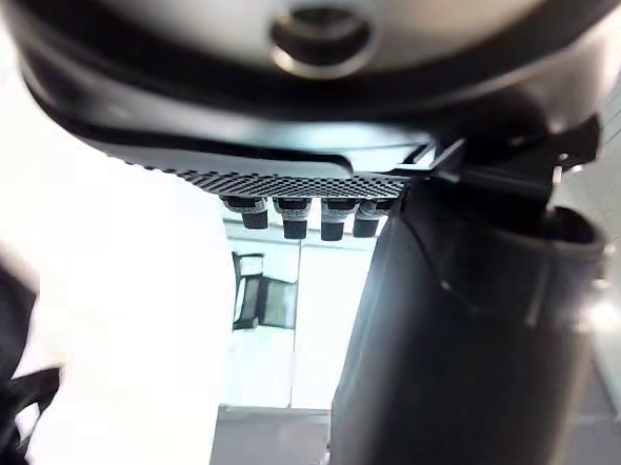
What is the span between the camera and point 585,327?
0.043 metres

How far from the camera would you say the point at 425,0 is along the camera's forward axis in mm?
39

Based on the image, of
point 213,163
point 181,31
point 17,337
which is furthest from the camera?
point 17,337

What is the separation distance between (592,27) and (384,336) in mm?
54

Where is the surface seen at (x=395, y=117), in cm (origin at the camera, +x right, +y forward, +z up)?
(1.3, 4.9, 1.8)

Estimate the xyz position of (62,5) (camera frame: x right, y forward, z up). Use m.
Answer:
(-0.031, 0.041, 0.028)

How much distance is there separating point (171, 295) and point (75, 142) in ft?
1.346

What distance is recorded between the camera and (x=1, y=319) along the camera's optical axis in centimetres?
24.6

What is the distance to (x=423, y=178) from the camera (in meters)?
0.065

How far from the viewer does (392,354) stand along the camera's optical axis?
57mm

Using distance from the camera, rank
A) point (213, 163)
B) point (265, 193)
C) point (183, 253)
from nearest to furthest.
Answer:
point (213, 163)
point (265, 193)
point (183, 253)

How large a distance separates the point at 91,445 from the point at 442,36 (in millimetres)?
549

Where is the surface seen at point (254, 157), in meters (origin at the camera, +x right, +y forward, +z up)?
(-0.011, 0.062, 0.014)

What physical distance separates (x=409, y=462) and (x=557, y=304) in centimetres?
3.5

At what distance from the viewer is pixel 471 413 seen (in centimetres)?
4.4

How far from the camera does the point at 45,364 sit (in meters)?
0.308

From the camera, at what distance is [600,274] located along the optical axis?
0.043 m

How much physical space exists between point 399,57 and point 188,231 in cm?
82.0

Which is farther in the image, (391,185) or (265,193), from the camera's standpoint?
(265,193)

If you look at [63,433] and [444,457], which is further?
[63,433]

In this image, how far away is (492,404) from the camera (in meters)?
0.043

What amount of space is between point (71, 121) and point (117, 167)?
0.453 meters

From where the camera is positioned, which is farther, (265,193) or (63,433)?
(63,433)
